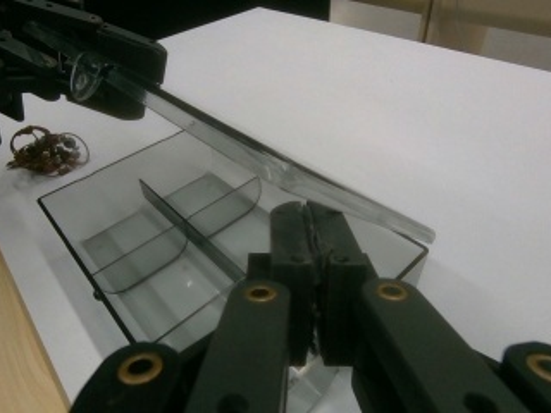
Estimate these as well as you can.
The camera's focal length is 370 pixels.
Operator: closest to cam between the spot at pixel x=322, y=107 and the spot at pixel x=126, y=100?
Robot: the spot at pixel x=126, y=100
Operator: Please report the distance between the lens and the spot at pixel x=372, y=160.
Robot: 30.0 cm
Operator: Between the spot at pixel x=550, y=159 and the spot at pixel x=260, y=33, which is at greater depth?
Robot: the spot at pixel x=260, y=33
Operator: Camera-to-spot at pixel x=272, y=28 range?
Robot: 57.5 cm
Operator: distance from camera to the spot at pixel x=59, y=312?
Robot: 20.9 cm
Operator: Could you tell me how far apart the spot at pixel x=272, y=28 and the spot at pixel x=59, y=312 really are?
Robot: 51.0 cm
